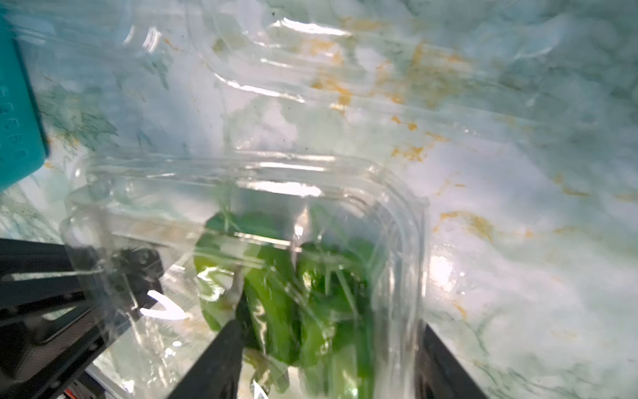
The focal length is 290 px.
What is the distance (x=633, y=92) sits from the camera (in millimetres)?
86

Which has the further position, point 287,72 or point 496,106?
point 287,72

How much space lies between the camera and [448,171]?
0.115 meters

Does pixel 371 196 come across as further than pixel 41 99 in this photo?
No

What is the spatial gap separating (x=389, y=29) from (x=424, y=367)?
0.340ft

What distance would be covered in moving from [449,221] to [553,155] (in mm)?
42

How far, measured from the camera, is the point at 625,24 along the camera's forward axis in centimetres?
8.1

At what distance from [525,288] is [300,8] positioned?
140mm

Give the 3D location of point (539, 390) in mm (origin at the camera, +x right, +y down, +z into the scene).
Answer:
(98, 78, 137)

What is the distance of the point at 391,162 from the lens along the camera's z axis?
0.122 metres

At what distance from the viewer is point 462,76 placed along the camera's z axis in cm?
10.1

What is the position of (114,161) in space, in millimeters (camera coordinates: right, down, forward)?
(-138, -24, 191)

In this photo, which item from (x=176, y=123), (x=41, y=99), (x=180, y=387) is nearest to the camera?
(x=180, y=387)

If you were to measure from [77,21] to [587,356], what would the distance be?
0.976ft

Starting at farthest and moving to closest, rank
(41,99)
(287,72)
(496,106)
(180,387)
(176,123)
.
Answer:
(41,99) > (176,123) > (287,72) > (496,106) > (180,387)

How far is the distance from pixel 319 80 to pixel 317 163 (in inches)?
1.38

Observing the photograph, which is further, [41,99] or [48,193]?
[48,193]

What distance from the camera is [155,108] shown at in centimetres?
16.0

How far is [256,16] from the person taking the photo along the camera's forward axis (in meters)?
0.119

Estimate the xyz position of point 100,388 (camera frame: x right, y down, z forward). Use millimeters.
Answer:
(-276, 220, 383)

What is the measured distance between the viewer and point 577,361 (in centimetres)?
12.6

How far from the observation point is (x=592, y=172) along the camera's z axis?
0.098 m

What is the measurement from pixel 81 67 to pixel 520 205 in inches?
9.67
